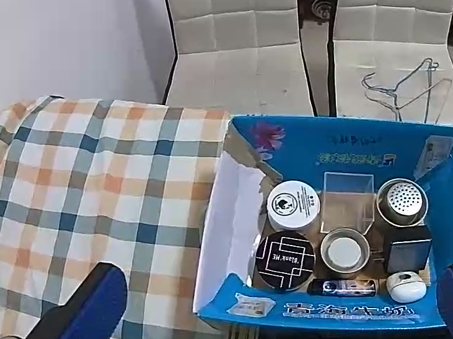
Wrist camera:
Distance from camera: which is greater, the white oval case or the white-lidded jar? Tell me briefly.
Probably the white-lidded jar.

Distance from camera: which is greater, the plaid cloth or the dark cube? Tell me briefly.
Probably the plaid cloth.

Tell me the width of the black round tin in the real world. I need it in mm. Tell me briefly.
Looks like 67 mm.

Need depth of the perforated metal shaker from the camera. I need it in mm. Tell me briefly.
The depth is 421 mm.

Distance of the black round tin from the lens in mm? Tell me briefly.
408 mm.

